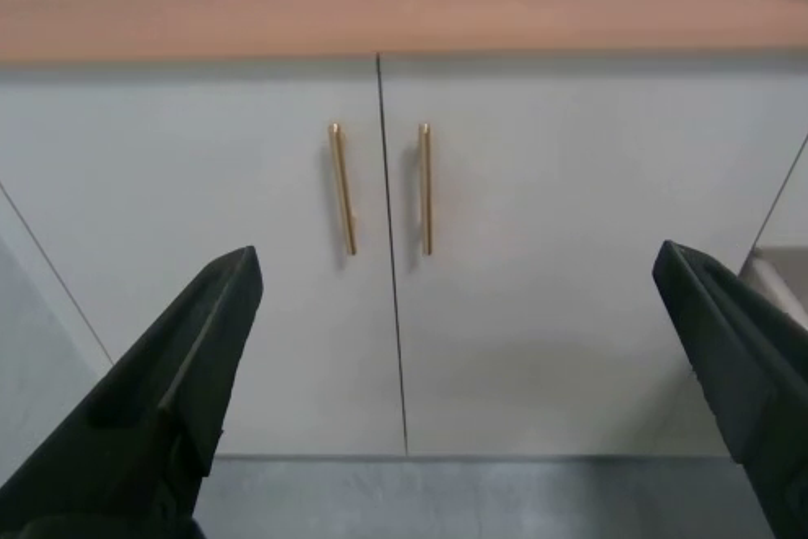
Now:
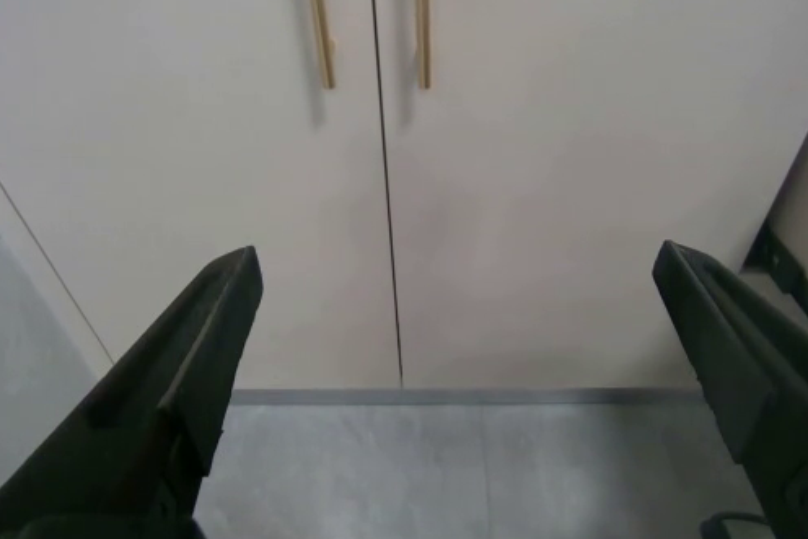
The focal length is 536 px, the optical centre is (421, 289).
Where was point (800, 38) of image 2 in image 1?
[729, 215]
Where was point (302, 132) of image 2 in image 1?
[327, 274]
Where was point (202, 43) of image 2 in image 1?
[250, 215]
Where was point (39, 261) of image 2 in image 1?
[102, 358]
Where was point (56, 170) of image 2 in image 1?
[123, 296]
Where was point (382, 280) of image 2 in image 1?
[390, 375]
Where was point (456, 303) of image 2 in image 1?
[453, 391]
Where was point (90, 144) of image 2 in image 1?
[153, 279]
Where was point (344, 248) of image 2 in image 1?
[359, 352]
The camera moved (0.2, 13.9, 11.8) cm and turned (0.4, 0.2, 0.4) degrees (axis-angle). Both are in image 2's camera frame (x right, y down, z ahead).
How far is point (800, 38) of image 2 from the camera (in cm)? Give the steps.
In image 1: (729, 215)
Lens distortion: small
With the camera's turn undone = (729, 215) rotated by (-0.4, -0.2, -0.4) degrees = (726, 217)
Disparity in y = 217 - 38 = 179 px
Pixels from centre = 217 - 289 = -72 px
Depth = (focal length × move down - pixels from centre × move ahead) / disparity = (536 × 13.9 - (-72) × 11.8) / 179 = (7450.4 - (-849.6)) / 179 = 8300 / 179 = 46.4 cm
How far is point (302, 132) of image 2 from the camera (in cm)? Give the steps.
In image 1: (327, 274)
Lens distortion: small
With the camera's turn undone = (327, 274) rotated by (-0.4, -0.2, -0.4) degrees = (325, 278)
Disparity in y = 278 - 132 = 146 px
Pixels from centre = 278 - 289 = -11 px
Depth = (focal length × move down - pixels from centre × move ahead) / disparity = (536 × 13.9 - (-11) × 11.8) / 146 = (7450.4 - (-129.8)) / 146 = 7580.2 / 146 = 51.9 cm
